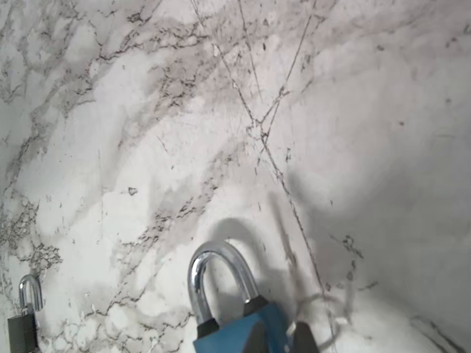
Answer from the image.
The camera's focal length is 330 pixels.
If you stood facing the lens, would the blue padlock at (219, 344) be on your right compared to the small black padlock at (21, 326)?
no
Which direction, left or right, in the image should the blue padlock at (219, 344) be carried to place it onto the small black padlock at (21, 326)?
left
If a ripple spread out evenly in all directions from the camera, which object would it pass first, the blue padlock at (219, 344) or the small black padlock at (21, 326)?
the blue padlock
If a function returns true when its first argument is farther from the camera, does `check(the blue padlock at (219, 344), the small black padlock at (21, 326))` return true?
no
